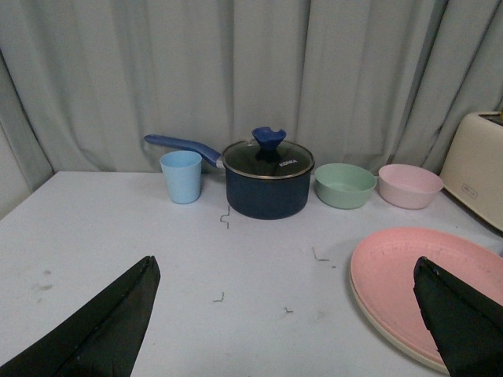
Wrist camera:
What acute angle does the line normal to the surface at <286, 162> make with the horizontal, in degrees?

81

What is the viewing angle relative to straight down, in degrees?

60

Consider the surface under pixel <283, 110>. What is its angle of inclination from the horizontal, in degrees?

83

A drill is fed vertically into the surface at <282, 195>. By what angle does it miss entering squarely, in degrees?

83

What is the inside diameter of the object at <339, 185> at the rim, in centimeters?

11.1

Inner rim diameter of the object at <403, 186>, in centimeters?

11.4

